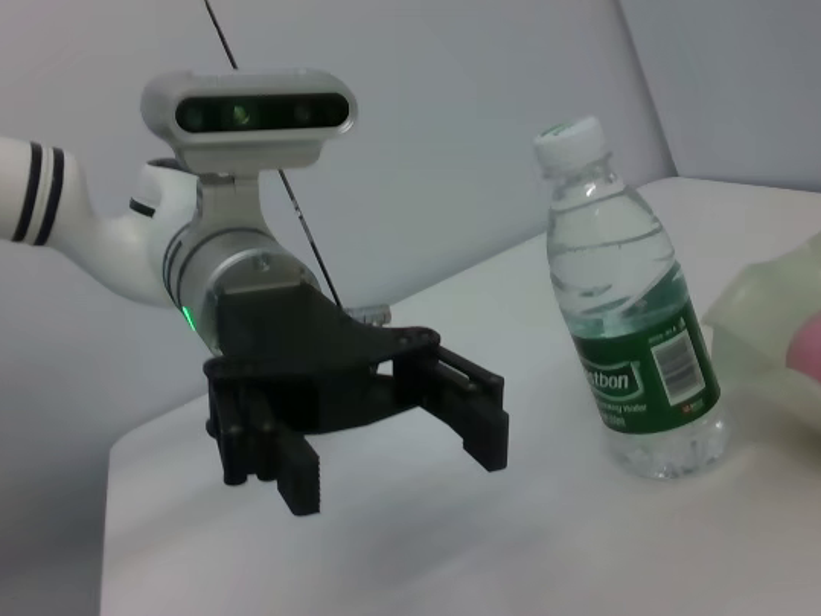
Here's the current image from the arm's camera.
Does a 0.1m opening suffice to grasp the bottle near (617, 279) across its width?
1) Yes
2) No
1

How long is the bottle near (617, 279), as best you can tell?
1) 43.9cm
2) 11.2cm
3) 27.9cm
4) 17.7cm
4

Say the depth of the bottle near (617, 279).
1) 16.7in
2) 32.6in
1

